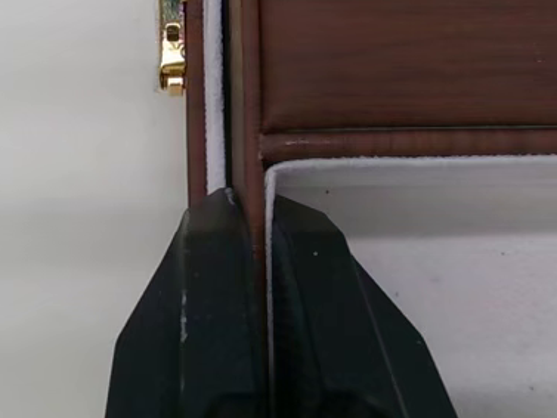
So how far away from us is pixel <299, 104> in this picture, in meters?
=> approximately 0.085 meters
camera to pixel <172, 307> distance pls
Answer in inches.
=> approximately 2.7 inches
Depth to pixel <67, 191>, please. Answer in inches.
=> approximately 6.4 inches
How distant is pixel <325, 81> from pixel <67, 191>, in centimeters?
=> approximately 10.3 centimeters
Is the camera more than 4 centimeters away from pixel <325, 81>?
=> yes
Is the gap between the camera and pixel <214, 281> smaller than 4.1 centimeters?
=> no
